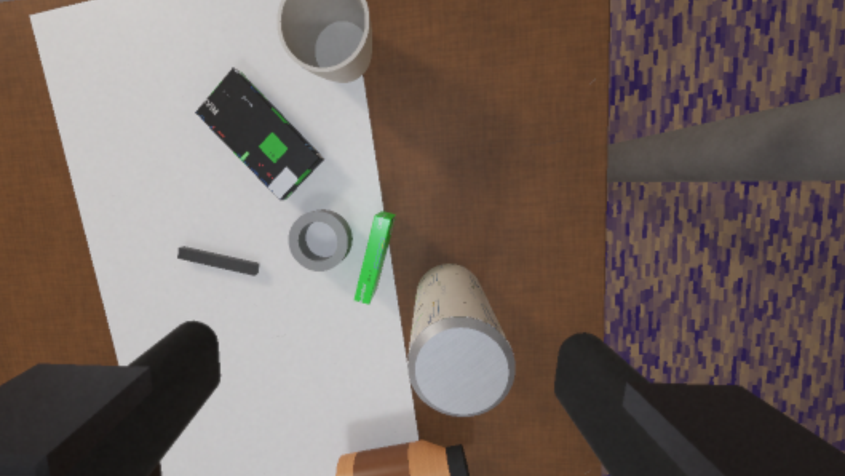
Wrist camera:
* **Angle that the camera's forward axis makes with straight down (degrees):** 8°
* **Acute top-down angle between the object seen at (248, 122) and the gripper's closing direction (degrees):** 44°
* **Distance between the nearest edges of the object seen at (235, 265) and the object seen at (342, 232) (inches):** 1.5 in
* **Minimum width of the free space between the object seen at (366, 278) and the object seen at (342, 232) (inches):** 0.7 in
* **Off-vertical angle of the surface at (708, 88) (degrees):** 90°
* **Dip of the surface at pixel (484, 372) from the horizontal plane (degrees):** 0°
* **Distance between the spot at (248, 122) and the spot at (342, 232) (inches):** 4.5 in
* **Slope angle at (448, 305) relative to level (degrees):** 90°
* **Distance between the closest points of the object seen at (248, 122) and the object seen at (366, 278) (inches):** 2.5 in
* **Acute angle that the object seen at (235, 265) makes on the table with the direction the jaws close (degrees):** 10°
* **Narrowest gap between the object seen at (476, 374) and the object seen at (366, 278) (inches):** 1.3 in
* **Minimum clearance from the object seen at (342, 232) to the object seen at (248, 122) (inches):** 0.8 in
